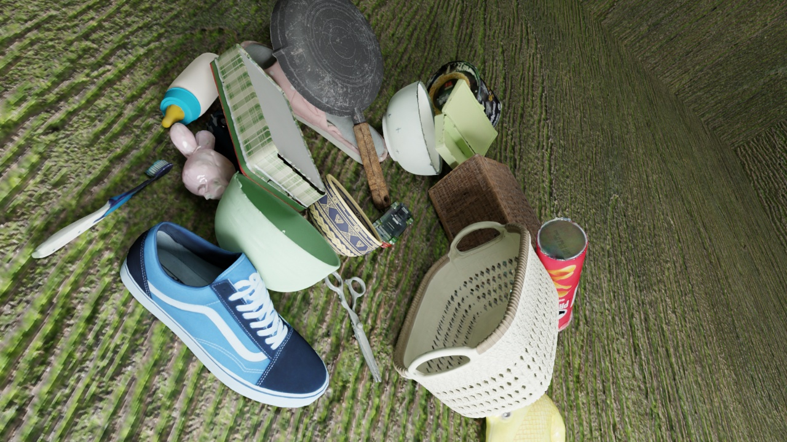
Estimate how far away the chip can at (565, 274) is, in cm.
84.6
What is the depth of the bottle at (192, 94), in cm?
69.9
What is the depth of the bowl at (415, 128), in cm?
92.1
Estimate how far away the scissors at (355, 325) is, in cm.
68.9
